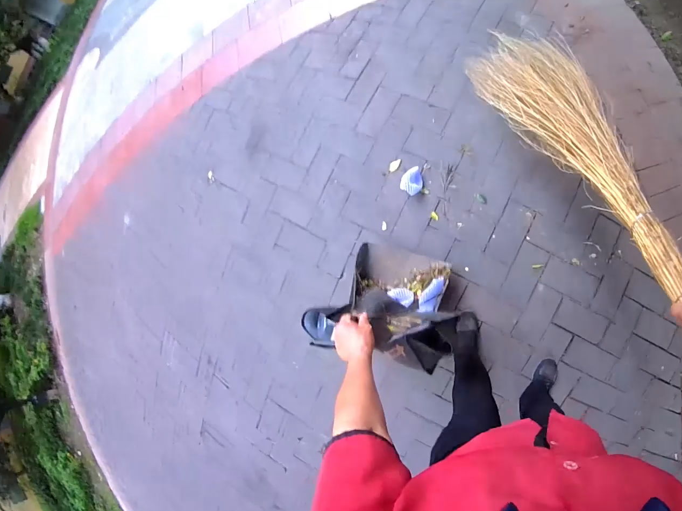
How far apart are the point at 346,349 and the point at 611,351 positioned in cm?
111.6

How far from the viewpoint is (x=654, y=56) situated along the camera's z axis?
79.3cm

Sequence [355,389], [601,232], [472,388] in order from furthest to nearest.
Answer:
[601,232] > [472,388] > [355,389]

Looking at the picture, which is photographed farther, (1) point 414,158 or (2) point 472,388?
(1) point 414,158

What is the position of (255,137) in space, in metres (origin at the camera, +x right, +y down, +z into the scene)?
(-0.463, -0.601, 1.608)

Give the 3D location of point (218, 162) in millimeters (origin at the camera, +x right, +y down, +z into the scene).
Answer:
(-693, -506, 1697)

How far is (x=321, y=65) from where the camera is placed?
146.2 cm

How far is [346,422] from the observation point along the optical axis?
1.380 feet

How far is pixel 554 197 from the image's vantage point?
1.057 m

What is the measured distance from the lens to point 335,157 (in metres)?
1.412

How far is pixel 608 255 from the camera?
3.134ft

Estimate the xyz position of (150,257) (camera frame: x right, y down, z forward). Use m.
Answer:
(-1.313, 0.005, 1.992)

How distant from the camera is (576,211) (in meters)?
1.012

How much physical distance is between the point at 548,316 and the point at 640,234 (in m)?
0.741

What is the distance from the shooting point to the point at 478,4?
115.3 cm

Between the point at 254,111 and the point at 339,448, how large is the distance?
1.682 metres

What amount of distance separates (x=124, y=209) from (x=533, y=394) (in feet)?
9.258

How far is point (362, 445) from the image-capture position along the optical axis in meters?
0.335

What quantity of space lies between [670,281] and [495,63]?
0.887 meters

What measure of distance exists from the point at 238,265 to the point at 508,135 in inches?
54.66

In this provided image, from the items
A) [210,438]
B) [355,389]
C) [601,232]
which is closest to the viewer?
[355,389]

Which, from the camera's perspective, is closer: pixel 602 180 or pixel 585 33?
pixel 602 180

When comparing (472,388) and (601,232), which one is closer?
(472,388)
